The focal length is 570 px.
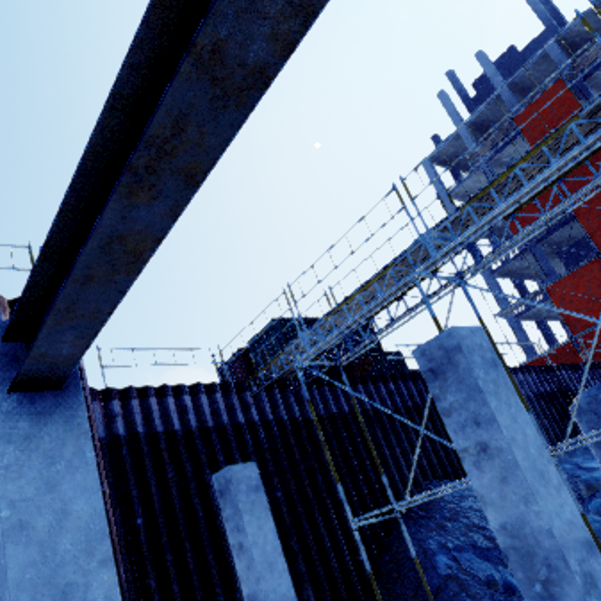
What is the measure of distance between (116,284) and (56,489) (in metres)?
1.42

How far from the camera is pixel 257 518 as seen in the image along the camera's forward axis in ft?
31.6

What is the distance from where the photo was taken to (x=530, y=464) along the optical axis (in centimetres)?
622

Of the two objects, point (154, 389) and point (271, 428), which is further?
point (271, 428)

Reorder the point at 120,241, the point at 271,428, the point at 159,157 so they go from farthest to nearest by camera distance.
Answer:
1. the point at 271,428
2. the point at 120,241
3. the point at 159,157

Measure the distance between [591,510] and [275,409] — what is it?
897cm

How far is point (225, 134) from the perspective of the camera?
2070mm

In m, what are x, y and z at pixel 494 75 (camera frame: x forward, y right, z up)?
(48.99, 14.60, 17.37)

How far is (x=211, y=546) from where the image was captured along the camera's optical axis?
1284cm

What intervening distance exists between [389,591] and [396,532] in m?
1.78

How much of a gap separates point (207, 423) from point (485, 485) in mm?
9292

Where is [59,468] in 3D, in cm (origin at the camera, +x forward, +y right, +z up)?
(322, -147, -102)

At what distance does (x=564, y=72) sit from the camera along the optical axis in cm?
4305

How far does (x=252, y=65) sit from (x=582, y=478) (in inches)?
798

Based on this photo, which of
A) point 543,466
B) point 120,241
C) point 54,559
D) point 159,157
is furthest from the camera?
point 543,466

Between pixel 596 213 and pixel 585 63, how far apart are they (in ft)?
34.5

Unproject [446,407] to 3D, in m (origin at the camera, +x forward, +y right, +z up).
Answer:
(6.74, 1.59, -1.24)

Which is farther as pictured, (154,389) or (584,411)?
(154,389)

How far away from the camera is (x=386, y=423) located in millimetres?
18604

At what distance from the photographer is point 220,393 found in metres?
15.3

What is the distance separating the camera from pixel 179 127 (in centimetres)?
195

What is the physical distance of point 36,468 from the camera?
314 cm
